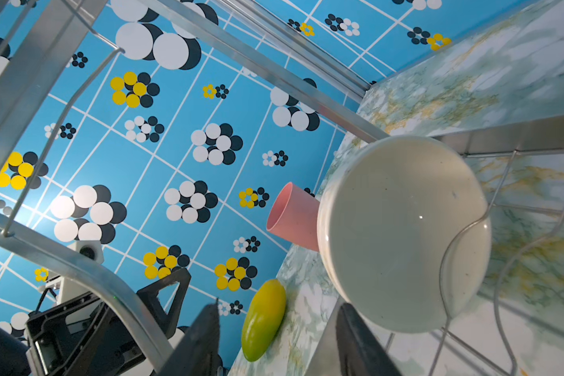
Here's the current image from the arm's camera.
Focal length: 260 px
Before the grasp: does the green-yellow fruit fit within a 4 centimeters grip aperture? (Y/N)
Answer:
N
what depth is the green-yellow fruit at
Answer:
~43.7 centimeters
